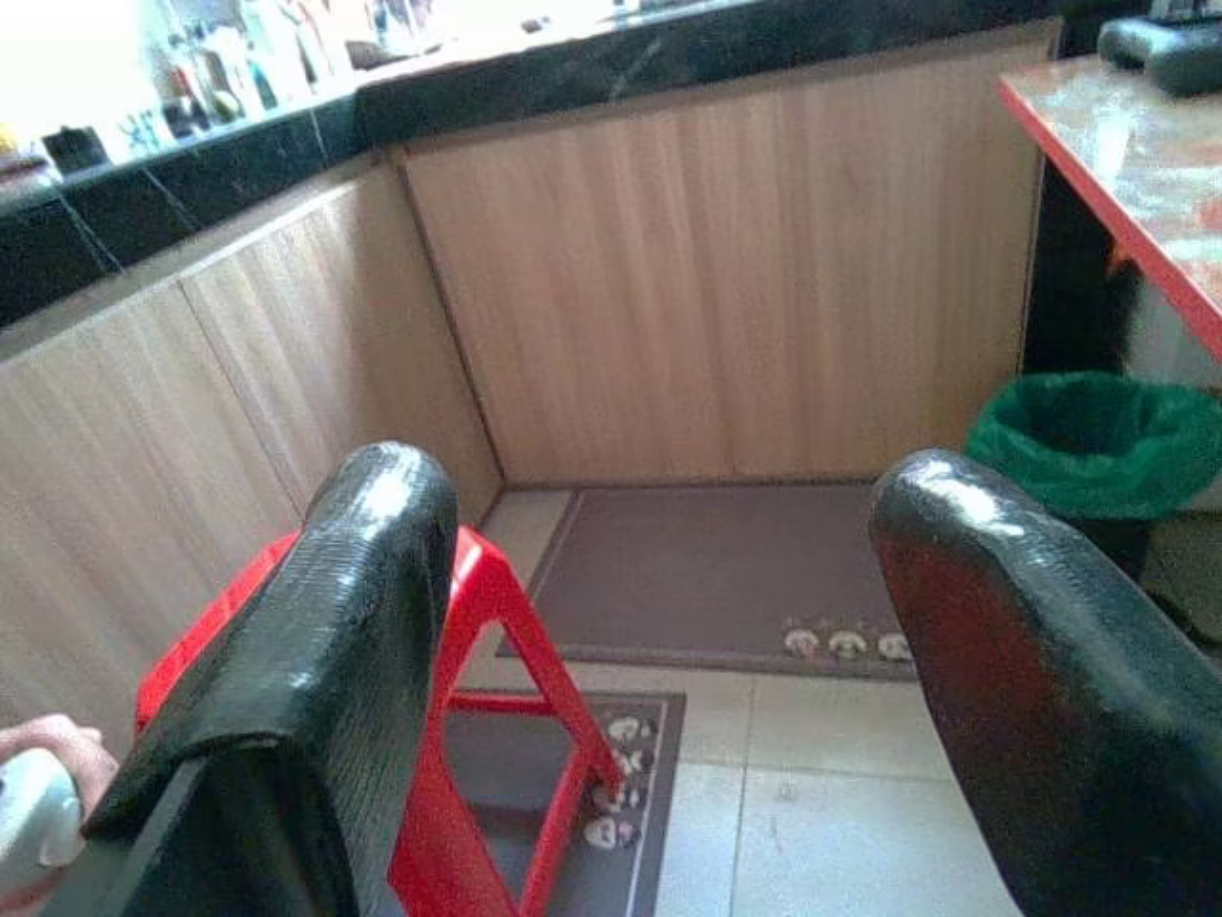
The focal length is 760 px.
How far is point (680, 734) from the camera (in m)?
1.040
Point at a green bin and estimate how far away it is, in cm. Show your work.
Position in the image: (1100, 438)
Edge pixels: (1024, 376), (1193, 498)
Size in pixels = √((1193 − 1024)² + (498 − 376)²) = 208 px
Physical size ≈ 25.5 cm
Depth = focal length × physical size ÷ size in pixels = 760 × 25.5 ÷ 208 = 93.2 cm
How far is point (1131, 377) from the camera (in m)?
1.060
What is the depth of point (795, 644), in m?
1.130
